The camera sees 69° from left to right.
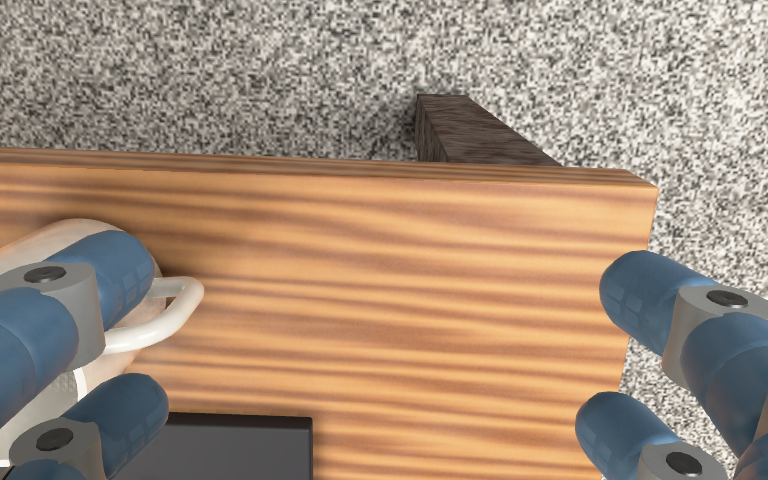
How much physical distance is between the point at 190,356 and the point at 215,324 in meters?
0.03

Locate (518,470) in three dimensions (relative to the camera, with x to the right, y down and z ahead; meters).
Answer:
(0.090, 0.155, 0.378)

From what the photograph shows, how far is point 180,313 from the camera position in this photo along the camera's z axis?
10.41 inches

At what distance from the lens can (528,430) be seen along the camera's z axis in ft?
1.21

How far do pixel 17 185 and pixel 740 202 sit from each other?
117.9 centimetres

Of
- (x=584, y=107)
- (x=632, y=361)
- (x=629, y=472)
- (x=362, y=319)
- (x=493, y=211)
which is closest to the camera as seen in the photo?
(x=629, y=472)

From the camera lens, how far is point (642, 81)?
101.2 centimetres

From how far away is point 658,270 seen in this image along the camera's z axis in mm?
114

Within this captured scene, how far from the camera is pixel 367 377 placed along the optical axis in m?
0.36

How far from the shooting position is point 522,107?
1031mm

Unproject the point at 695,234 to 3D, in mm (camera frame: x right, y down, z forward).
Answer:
(613, -11, 1106)

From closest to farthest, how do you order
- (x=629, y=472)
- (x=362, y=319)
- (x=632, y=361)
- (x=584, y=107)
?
1. (x=629, y=472)
2. (x=362, y=319)
3. (x=584, y=107)
4. (x=632, y=361)

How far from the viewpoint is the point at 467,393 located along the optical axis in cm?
35.9

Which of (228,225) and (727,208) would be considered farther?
(727,208)

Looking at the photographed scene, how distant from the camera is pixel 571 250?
325 millimetres

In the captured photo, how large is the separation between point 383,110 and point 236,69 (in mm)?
275

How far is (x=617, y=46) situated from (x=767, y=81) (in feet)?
0.93

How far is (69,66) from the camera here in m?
1.02

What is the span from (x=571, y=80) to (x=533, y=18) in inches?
5.11

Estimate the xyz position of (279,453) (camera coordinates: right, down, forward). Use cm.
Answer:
(-6.7, 13.6, 35.9)

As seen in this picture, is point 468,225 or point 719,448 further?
point 719,448

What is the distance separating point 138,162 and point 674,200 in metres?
1.03

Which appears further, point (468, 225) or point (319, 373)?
point (319, 373)
